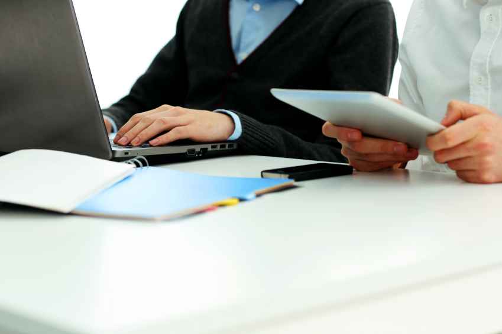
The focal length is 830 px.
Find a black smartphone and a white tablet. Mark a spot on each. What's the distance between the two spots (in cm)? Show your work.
Black smartphone: pixel (308, 171), depth: about 91.0 cm
White tablet: pixel (365, 114), depth: about 84.6 cm
Difference in the image plane: about 7.9 cm
Depth difference = 91.0 - 84.6 = 6.4 cm
Straight-line distance = sqrt(difference in the image plane^2 + depth difference^2) = sqrt(7.9^2 + 6.4^2) = 10.2 cm
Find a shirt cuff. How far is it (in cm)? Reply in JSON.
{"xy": [235, 122], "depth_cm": 113.9}
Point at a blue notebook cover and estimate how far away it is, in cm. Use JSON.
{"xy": [173, 194], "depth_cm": 79.5}
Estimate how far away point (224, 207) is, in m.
0.78
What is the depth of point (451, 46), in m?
1.20
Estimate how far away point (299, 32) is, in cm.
143.8
